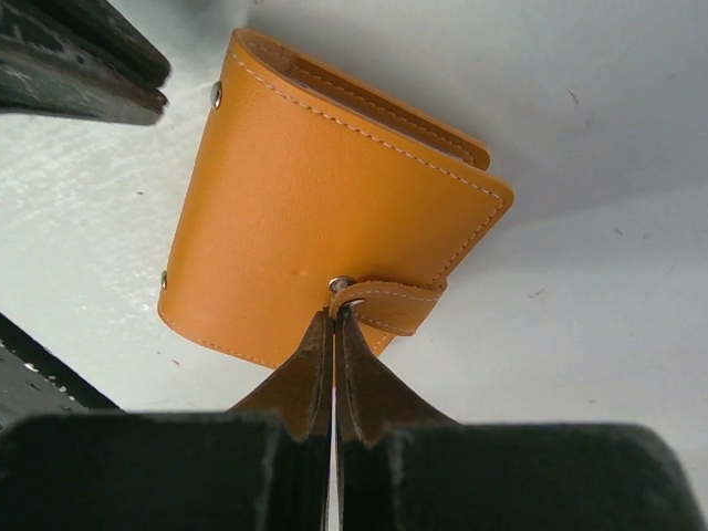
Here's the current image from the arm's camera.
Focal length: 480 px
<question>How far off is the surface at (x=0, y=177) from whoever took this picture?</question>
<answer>Somewhere near 14.9 cm.</answer>
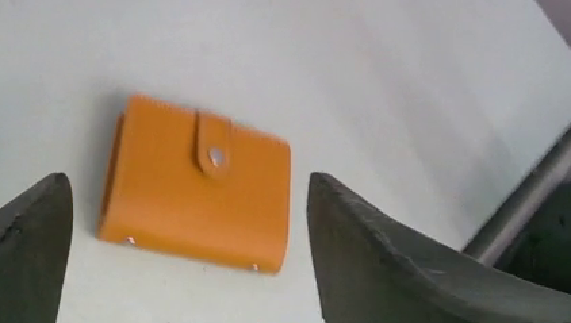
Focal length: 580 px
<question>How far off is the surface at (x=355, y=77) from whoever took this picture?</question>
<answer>Somewhere near 43.3 cm.</answer>
